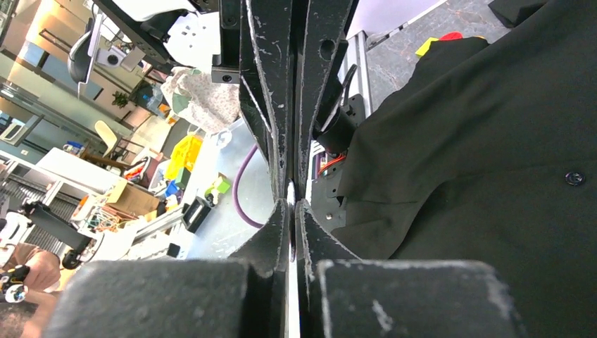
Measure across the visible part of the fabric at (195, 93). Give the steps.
Real size ≈ 21.0 cm
Edges: (167, 77), (237, 117)
Size in the image = √((237 - 167)² + (117 - 77)²) = 81 px
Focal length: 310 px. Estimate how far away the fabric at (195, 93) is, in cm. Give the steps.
Depth = focal length · real size / size in the image = 310 · 21.0 / 81 = 80.4 cm
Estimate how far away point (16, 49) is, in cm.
470.7
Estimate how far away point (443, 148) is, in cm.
36.4
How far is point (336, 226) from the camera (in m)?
0.42
